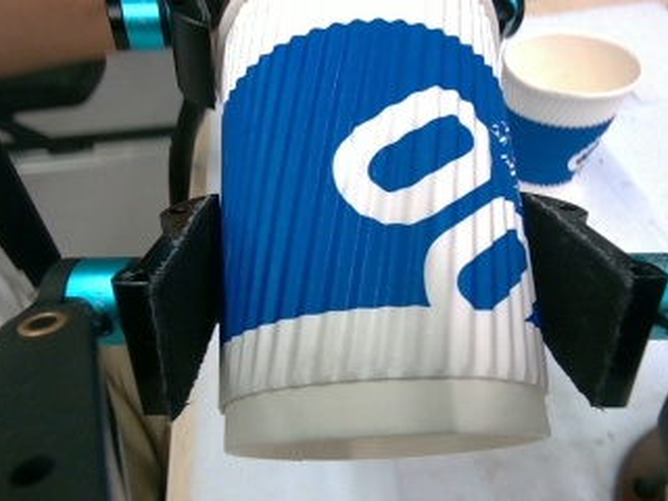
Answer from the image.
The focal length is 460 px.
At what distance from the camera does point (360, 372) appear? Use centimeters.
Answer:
7.1 cm
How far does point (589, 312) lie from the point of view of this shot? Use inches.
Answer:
3.3 in
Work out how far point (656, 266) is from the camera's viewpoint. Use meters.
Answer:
0.076 m
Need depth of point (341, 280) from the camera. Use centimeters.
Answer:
7.7 cm
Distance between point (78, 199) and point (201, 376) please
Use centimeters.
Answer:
130.2 cm
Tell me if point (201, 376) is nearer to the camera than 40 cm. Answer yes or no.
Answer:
Yes
